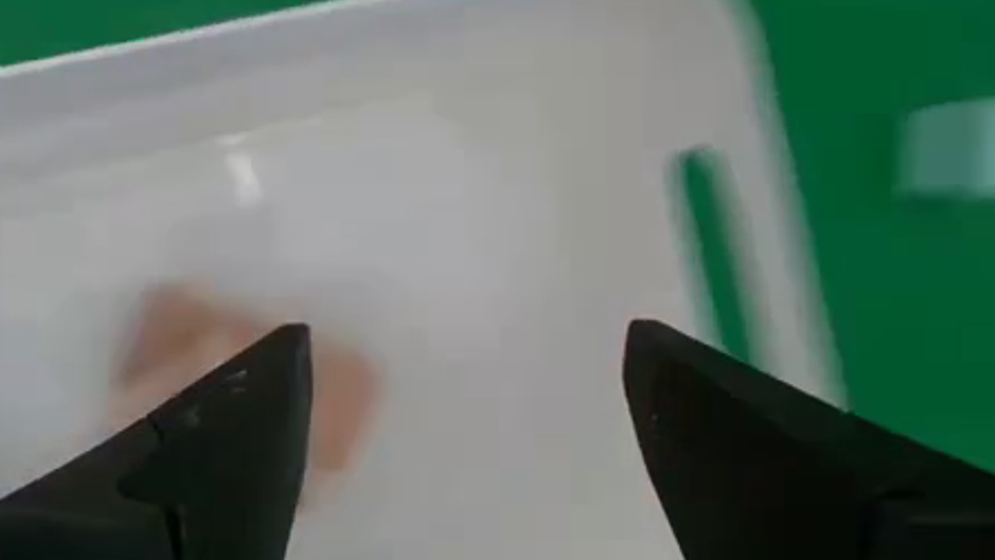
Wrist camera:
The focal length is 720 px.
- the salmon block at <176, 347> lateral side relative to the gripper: Left
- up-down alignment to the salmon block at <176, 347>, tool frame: Down: 1.5 inches
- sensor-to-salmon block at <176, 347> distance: 7.5 inches
